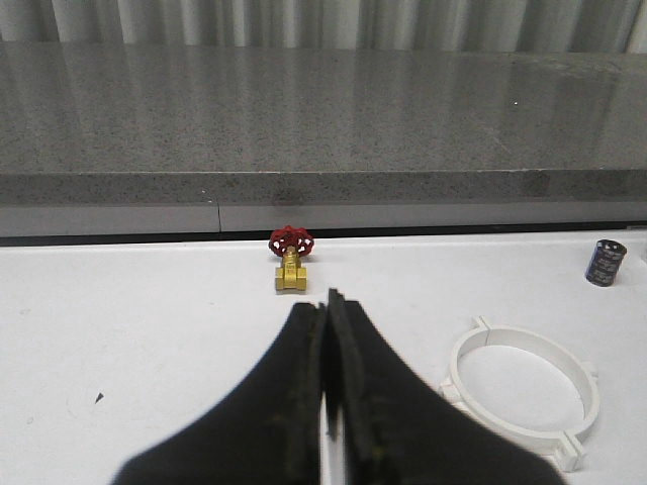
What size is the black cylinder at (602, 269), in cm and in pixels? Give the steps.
True span ≈ 5.3 cm
Edges: (597, 285), (613, 241)
Apparent span = √((613 - 597)² + (285 - 241)²) = 47 px
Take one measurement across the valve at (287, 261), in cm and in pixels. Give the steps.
True span ≈ 7.2 cm
Edges: (283, 289), (294, 227)
Apparent span = √((294 - 283)² + (289 - 227)²) = 63 px
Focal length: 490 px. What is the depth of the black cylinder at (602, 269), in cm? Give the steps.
Distance from the camera = focal length × true span / apparent span = 490 × 5.3 / 47 = 55.3 cm
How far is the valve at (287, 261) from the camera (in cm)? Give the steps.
Distance from the camera = focal length × true span / apparent span = 490 × 7.2 / 63 = 56.0 cm
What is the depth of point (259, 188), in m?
0.575
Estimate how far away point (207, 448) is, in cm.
6.3
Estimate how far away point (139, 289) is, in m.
0.532
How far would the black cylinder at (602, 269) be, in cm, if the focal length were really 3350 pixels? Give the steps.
Distance from the camera = focal length × true span / apparent span = 3350 × 5.3 / 47 = 377.8 cm
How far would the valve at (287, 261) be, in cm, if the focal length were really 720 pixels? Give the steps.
Distance from the camera = focal length × true span / apparent span = 720 × 7.2 / 63 = 82.3 cm
